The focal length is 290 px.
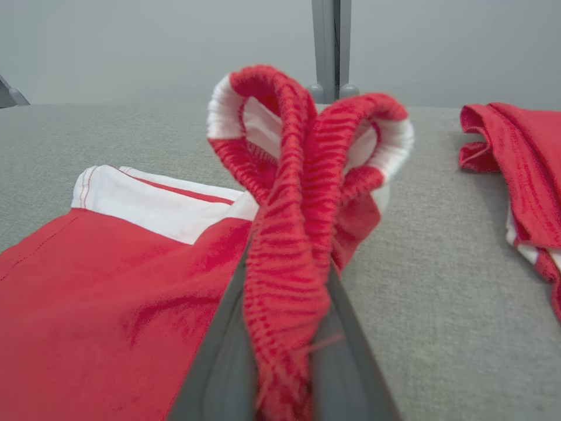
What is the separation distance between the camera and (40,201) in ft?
0.837

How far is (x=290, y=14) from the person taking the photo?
1.607 feet

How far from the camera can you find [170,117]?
0.338m

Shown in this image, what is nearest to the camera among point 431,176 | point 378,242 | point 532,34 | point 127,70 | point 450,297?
point 450,297

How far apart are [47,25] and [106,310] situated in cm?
84.1

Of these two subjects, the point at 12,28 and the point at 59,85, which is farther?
the point at 59,85

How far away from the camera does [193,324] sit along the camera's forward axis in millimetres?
146

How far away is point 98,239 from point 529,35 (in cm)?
61.7

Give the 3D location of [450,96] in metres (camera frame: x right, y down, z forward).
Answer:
(0.314, -0.210, 0.511)

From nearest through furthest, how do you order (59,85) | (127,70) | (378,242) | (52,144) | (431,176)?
1. (378,242)
2. (431,176)
3. (52,144)
4. (127,70)
5. (59,85)

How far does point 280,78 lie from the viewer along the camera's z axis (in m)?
0.079

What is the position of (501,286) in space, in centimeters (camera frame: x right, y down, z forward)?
(12.0, 4.1, 15.0)

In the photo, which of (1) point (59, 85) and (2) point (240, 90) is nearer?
(2) point (240, 90)

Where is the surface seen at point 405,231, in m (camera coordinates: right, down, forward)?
(0.080, 0.013, 0.181)

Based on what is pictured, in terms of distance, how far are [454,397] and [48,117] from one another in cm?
54.2

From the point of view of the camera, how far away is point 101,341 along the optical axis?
0.147m

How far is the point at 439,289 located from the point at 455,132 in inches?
6.34

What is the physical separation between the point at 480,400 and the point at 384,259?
78mm

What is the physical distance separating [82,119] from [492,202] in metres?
0.457

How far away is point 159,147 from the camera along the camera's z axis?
0.287 meters

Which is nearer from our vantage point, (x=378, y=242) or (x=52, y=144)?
(x=378, y=242)

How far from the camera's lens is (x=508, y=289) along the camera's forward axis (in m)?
0.148

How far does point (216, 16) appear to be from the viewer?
0.529 m
